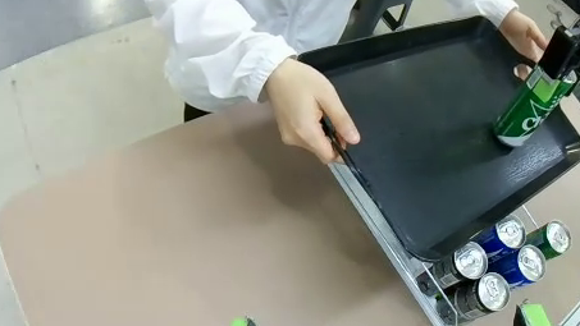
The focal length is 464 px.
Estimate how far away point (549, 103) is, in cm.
52.6
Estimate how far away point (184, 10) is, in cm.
50.7
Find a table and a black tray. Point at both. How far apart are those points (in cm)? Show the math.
Table: pixel (172, 251), depth ≈ 58.8 cm
Black tray: pixel (430, 137), depth ≈ 59.6 cm
Gap across the image ≈ 37.4 cm
Depth gap = 59.6 - 58.8 = 0.8 cm
Straight-line distance = sqrt(gap across the image^2 + depth gap^2) = sqrt(37.4^2 + 0.8^2) = 37.4 cm
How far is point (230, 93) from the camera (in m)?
0.53
